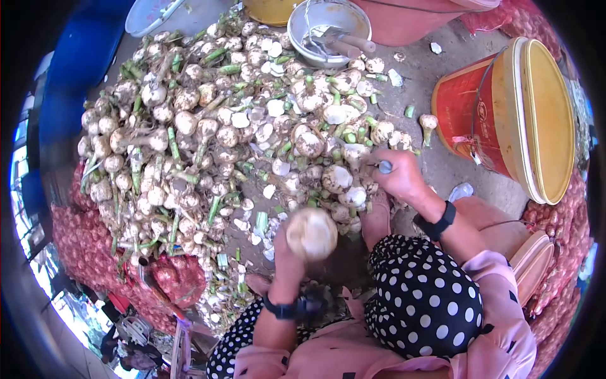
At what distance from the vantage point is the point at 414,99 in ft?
1.459

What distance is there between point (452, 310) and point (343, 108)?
0.392 metres

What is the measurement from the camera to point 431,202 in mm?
269

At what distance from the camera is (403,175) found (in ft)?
0.895

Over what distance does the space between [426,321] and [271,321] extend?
24.9 cm

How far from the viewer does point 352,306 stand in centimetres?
37.4

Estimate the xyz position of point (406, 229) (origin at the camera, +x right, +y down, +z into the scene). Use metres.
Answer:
(0.322, 0.112, 0.561)

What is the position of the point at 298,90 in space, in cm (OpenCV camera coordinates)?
(-1.8, -22.6, 38.1)

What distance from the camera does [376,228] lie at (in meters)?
0.496

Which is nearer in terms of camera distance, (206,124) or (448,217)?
(448,217)

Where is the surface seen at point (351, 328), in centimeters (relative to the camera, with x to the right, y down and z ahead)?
(9.1, 27.8, 32.6)

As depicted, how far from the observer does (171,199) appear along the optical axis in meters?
0.375

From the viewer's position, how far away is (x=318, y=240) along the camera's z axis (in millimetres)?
226

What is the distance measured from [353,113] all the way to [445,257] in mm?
344

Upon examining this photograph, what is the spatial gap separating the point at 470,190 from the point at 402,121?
1.028 feet

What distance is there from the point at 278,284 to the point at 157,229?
382mm

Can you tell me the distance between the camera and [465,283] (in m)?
0.152

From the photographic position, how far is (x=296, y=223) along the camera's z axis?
0.228 meters

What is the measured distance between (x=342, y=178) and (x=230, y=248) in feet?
1.695
